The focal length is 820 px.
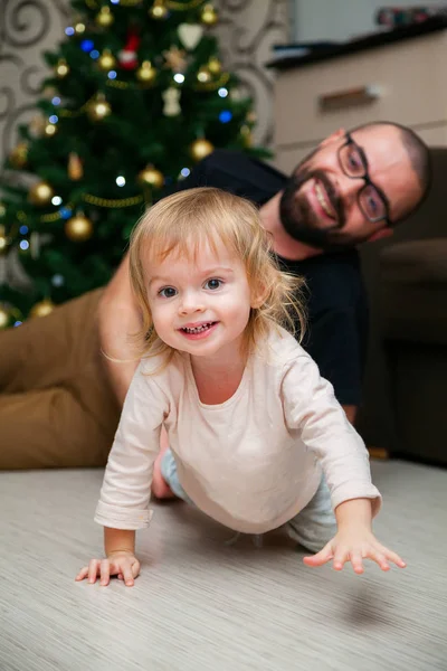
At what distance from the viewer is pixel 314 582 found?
3.18 feet

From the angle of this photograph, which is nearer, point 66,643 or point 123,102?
point 66,643

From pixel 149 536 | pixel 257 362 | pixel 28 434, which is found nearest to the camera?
pixel 257 362

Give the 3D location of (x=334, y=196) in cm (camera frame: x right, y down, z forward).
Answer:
(19, -23, 139)

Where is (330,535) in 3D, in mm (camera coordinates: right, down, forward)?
(137, 256, 1059)

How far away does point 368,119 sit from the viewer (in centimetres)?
241

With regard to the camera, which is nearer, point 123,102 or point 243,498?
point 243,498

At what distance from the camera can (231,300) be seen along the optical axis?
2.95 ft

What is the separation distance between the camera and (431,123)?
2.27 metres

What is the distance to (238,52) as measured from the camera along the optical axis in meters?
3.28

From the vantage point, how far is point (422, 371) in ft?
5.48

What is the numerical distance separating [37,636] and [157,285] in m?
0.38

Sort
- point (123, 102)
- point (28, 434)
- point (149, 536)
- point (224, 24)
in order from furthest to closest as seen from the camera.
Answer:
point (224, 24), point (123, 102), point (28, 434), point (149, 536)

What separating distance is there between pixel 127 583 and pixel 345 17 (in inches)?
104

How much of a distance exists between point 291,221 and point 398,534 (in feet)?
1.80

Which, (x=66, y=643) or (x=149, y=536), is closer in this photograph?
(x=66, y=643)

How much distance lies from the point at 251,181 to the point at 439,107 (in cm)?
88

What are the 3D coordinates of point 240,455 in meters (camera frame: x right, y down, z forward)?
(0.02, 0.14, 0.95)

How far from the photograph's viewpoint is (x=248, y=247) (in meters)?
0.92

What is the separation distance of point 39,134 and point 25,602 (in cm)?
200

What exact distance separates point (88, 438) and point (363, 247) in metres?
0.77

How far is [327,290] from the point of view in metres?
1.41

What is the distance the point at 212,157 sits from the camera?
1638mm
